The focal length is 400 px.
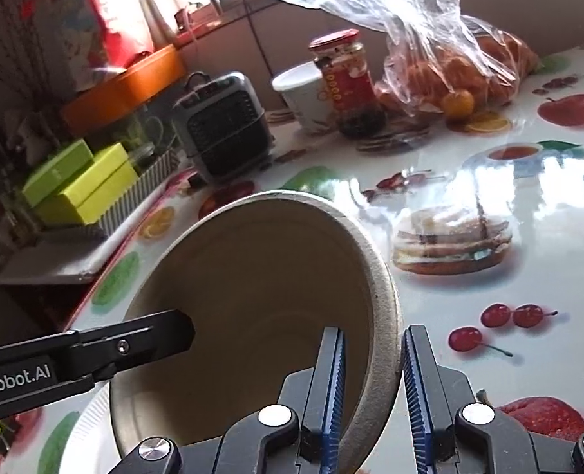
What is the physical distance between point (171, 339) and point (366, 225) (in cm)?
22.7

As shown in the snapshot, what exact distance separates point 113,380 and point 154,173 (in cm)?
60.8

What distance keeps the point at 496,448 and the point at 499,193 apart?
291 millimetres

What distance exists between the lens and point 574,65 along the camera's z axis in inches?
16.60

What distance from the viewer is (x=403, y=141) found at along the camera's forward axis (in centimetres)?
44.4

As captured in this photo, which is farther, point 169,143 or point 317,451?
point 169,143

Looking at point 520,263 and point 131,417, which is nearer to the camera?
point 131,417

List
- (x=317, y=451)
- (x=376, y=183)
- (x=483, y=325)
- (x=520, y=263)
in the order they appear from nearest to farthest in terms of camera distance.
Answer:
(x=317, y=451)
(x=483, y=325)
(x=520, y=263)
(x=376, y=183)

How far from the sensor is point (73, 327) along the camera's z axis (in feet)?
1.46

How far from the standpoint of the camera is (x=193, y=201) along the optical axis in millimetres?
553

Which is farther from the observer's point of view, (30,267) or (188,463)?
(30,267)

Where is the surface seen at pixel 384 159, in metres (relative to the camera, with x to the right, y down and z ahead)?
(0.101, -0.087, 0.428)

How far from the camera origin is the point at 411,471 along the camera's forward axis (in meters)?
0.17

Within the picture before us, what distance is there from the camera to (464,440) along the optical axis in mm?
69

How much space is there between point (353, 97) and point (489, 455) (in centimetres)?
46.2

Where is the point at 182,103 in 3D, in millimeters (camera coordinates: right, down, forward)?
(-147, -170, 483)

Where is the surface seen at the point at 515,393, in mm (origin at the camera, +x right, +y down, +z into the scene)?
(117, 86, 177)

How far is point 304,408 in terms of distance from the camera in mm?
83

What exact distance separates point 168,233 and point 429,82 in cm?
38.0

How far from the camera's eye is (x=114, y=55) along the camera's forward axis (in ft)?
2.29

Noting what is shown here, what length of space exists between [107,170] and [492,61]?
0.64 meters

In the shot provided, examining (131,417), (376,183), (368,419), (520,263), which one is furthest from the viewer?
(376,183)

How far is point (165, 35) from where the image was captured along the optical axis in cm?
80.8
